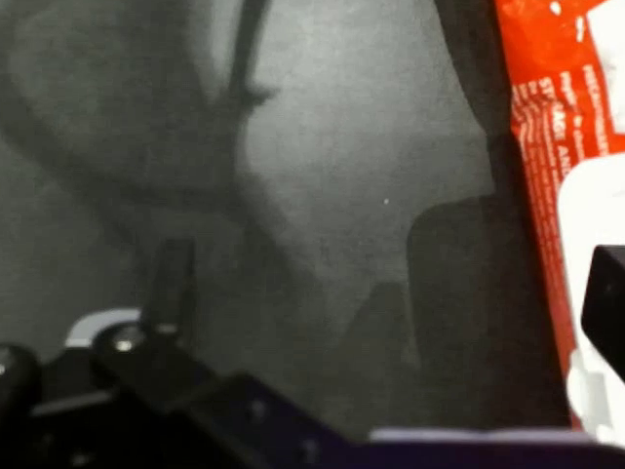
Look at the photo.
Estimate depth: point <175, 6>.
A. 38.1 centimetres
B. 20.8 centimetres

B. 20.8 centimetres

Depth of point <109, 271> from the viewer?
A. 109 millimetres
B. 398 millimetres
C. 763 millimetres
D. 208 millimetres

D. 208 millimetres

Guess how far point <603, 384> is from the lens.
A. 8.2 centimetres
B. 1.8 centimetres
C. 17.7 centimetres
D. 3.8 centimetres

C. 17.7 centimetres

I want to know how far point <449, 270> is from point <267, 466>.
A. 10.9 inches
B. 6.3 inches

B. 6.3 inches

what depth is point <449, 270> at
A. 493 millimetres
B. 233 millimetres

B. 233 millimetres

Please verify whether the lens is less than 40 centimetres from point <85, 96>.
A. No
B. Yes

B. Yes

